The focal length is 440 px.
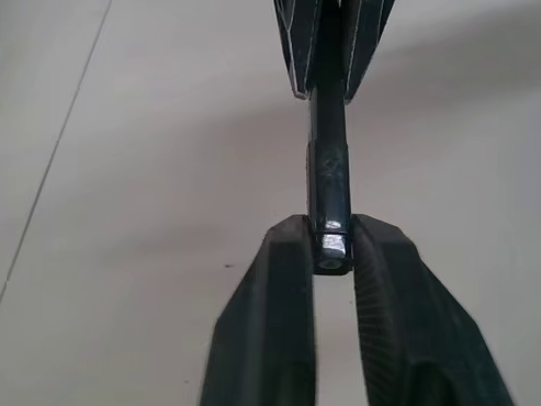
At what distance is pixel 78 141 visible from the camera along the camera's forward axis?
0.290 metres

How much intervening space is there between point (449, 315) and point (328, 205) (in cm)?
4.1

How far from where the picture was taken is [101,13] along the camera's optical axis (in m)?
0.397

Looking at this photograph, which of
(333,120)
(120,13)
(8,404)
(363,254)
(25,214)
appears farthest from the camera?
(120,13)

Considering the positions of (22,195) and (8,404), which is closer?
(8,404)

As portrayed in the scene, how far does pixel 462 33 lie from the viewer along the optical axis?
0.284m

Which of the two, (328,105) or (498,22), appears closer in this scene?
(328,105)

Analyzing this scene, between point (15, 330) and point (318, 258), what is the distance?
0.184 metres

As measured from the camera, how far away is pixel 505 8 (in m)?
0.295

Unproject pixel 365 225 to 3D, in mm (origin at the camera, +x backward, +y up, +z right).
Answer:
(-88, -5, 20)

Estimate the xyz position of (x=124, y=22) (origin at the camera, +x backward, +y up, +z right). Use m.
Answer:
(-0.378, 0.158, -0.127)

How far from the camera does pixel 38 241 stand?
0.244 metres

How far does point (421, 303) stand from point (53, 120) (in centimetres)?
31.0

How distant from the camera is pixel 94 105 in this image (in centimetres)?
31.0

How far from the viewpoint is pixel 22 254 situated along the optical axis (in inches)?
9.49

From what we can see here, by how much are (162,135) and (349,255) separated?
20.8 cm

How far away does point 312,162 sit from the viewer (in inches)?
4.26

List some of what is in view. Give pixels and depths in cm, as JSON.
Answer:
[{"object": "cap", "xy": [328, 177], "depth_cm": 10.4}]
